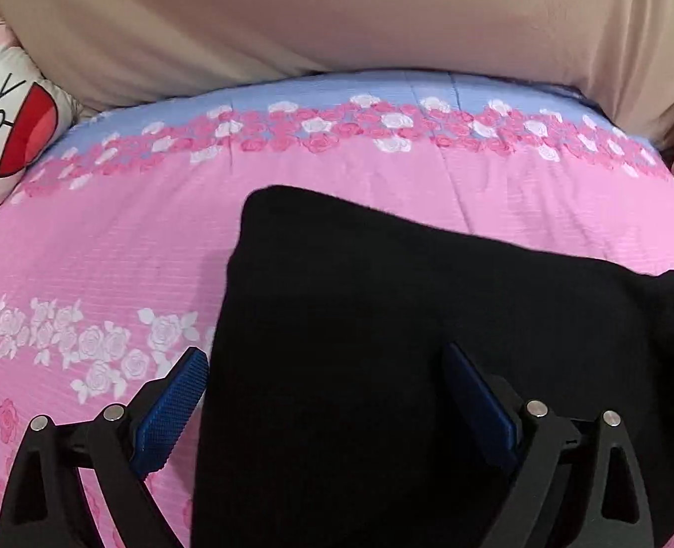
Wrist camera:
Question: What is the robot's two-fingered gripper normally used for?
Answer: grasping and moving objects

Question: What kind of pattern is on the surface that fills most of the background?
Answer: roses or flowers

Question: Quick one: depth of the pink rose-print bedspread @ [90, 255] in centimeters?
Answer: 20 cm

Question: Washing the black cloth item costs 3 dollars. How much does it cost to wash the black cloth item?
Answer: 3 dollars

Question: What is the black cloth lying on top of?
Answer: a pink floral sheet

